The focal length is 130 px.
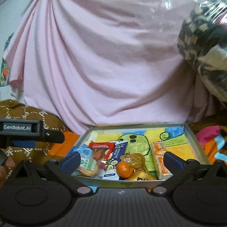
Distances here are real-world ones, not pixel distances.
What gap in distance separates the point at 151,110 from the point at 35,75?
51.3 cm

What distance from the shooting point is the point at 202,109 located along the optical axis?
410 millimetres

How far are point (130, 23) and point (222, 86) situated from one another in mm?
426

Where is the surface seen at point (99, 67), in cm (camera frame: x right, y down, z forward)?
(-5.8, -17.6, 47.9)

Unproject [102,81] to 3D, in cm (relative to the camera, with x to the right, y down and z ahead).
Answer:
(-4.0, -12.2, 47.5)

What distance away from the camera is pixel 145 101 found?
1.546ft

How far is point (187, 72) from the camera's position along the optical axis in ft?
1.481

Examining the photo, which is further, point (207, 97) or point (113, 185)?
point (207, 97)

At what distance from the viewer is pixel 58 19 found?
457mm

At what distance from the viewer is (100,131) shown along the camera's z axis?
0.482m

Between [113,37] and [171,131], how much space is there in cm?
41.8

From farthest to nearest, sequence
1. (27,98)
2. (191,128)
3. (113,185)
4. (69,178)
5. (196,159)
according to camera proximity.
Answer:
1. (27,98)
2. (191,128)
3. (196,159)
4. (113,185)
5. (69,178)

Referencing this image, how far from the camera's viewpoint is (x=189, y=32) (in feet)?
0.789

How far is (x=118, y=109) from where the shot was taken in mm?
466

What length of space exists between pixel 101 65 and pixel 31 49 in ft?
1.217

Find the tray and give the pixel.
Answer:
[196, 146]

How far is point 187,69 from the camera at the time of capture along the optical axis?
448 millimetres

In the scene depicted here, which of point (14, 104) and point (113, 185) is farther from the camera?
point (14, 104)
